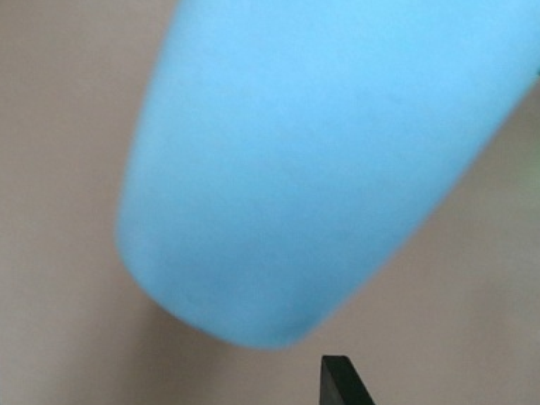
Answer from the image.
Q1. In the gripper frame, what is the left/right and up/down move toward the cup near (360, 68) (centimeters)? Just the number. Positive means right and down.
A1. (6.2, -9.0)

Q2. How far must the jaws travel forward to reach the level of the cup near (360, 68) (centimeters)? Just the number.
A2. 1.6

